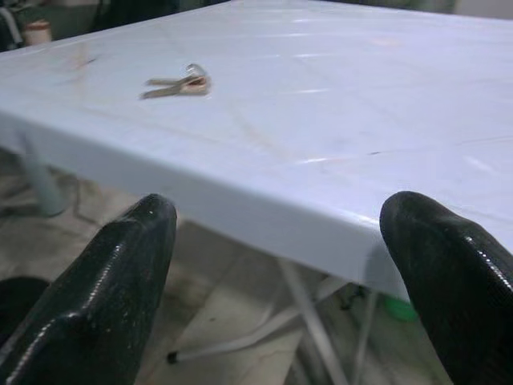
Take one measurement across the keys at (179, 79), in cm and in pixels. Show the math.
Physical size ≈ 5.3 cm
Edge pixels: (147, 82), (209, 78)
Size in the image = √((209 - 147)² + (82 - 78)²) = 62 px
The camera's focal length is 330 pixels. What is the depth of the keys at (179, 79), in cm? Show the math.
Distance from the camera = focal length × physical size / size in the image = 330 × 5.3 / 62 = 28.2 cm
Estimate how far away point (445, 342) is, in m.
0.07
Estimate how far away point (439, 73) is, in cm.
34.1
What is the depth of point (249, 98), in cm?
26.2
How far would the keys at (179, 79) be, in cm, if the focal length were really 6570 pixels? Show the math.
Distance from the camera = focal length × physical size / size in the image = 6570 × 5.3 / 62 = 561.6 cm
